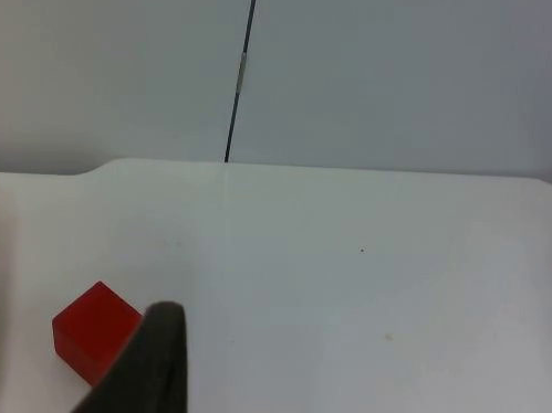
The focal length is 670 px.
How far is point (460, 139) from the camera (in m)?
0.703
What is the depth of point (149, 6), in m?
0.564
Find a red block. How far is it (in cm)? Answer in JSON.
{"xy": [92, 329], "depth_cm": 50.0}
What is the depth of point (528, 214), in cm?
70.9
